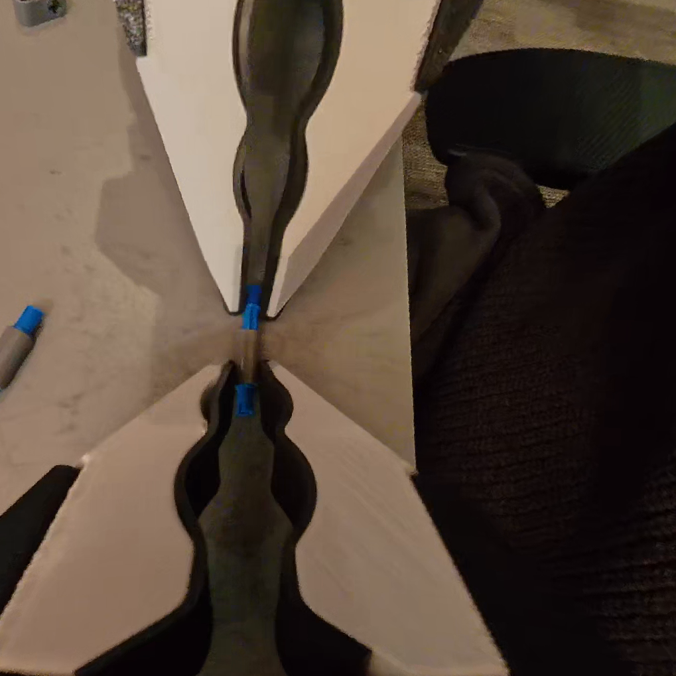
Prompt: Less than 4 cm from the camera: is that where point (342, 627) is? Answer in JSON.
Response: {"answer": false}

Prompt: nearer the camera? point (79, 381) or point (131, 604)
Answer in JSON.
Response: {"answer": "point (131, 604)"}

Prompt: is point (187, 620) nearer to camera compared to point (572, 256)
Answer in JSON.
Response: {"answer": true}

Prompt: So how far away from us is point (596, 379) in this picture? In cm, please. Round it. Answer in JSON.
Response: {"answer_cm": 18}

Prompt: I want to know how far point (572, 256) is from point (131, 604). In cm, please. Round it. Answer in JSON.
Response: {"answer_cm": 20}

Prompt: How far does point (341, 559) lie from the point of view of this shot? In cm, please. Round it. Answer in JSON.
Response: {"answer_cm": 8}

